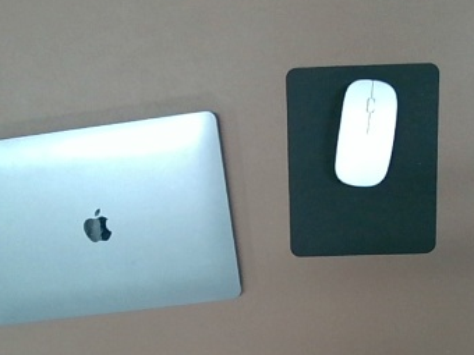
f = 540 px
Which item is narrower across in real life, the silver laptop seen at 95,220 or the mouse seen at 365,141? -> the mouse
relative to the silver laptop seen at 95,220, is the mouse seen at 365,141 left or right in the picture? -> right
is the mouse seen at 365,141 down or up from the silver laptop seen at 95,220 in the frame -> up
